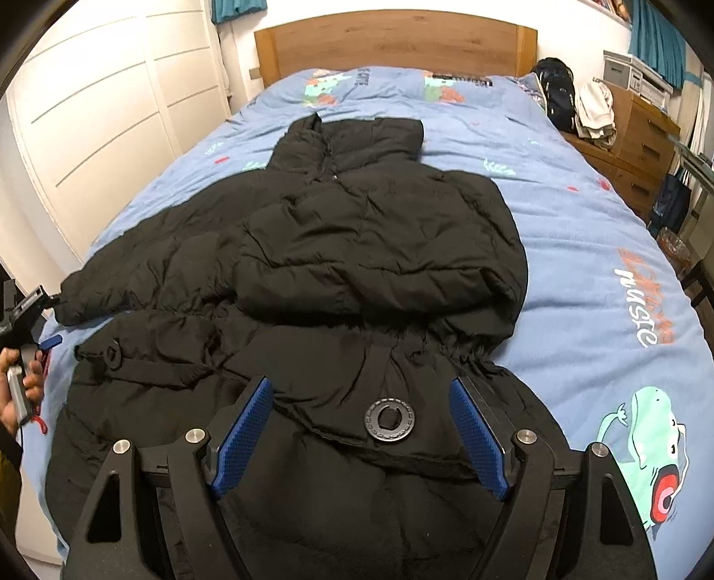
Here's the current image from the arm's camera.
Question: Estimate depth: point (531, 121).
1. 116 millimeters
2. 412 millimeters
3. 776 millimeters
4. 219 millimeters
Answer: 3

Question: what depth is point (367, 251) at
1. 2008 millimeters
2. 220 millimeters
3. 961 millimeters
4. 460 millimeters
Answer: 2

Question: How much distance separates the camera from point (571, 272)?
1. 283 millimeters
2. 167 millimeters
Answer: 1

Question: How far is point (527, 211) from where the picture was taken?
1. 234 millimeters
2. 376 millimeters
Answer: 2

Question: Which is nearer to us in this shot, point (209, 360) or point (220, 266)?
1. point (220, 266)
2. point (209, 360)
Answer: 2

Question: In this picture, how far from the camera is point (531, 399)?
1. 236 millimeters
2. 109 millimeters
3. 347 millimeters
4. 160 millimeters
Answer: 4

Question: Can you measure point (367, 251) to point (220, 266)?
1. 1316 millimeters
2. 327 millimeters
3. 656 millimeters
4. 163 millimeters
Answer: 4

